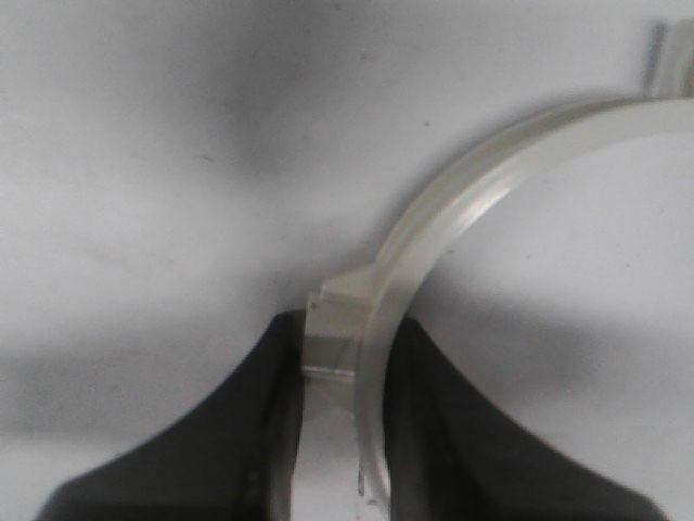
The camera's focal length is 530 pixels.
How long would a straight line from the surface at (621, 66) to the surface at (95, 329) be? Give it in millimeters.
130 millimetres

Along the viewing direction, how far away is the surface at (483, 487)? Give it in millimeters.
62 millimetres

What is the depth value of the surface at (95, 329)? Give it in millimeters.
116 millimetres

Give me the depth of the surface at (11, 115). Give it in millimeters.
103 millimetres

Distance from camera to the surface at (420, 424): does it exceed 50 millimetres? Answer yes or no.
yes

